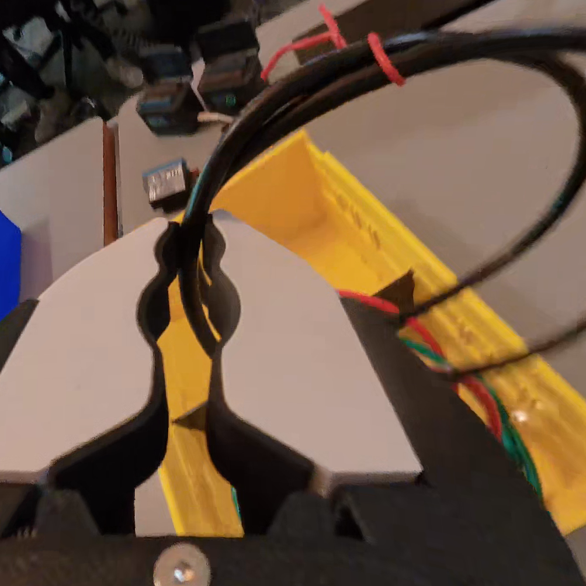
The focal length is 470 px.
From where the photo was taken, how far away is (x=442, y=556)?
0.063 meters

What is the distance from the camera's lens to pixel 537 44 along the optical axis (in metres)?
0.107

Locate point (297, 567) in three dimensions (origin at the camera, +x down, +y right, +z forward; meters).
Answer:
(0.029, -0.001, 0.055)

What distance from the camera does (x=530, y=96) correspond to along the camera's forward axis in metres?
0.462

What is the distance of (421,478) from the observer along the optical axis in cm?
7.1

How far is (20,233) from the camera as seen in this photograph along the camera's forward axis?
598 mm

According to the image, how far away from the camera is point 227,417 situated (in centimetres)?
7.2

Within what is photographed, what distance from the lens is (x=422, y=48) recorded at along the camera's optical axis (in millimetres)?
106

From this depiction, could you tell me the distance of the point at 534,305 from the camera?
0.385 m

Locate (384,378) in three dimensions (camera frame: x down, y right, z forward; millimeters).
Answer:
(13, 13, 84)

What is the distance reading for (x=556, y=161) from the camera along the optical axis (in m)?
0.429
